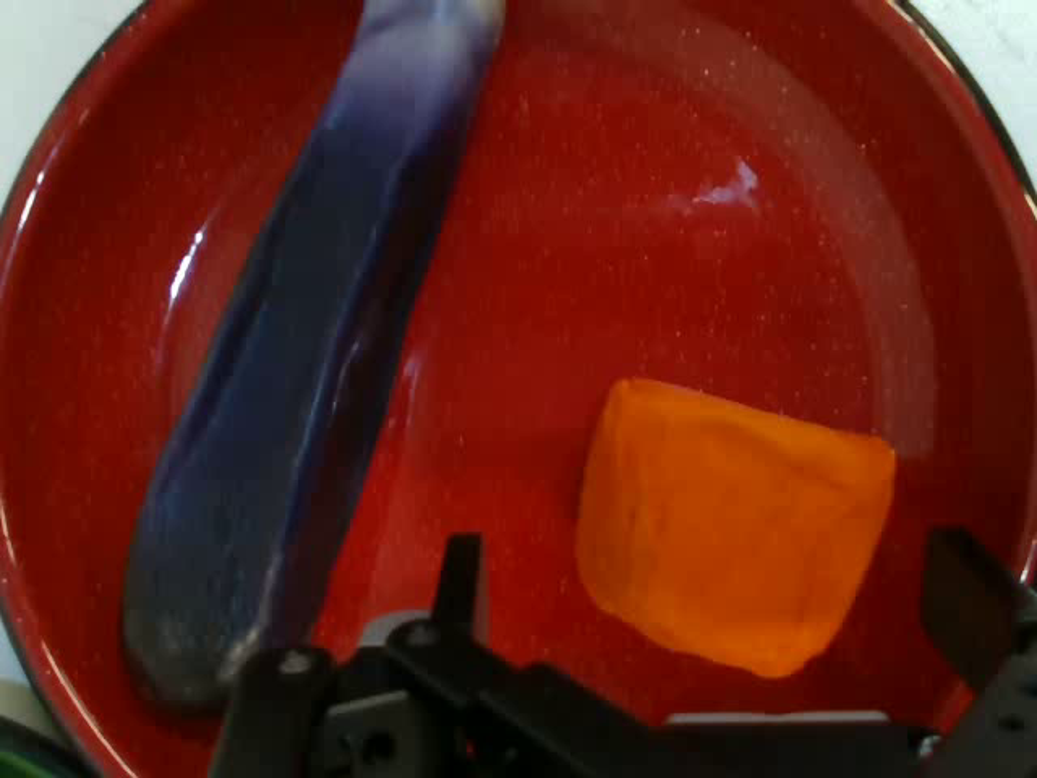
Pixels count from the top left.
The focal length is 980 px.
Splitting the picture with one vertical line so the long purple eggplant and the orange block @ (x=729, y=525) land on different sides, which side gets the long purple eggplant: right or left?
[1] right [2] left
2
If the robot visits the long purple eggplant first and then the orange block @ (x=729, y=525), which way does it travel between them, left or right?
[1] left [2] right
2
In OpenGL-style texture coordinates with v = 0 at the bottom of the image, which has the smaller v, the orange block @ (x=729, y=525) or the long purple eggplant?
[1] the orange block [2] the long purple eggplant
1
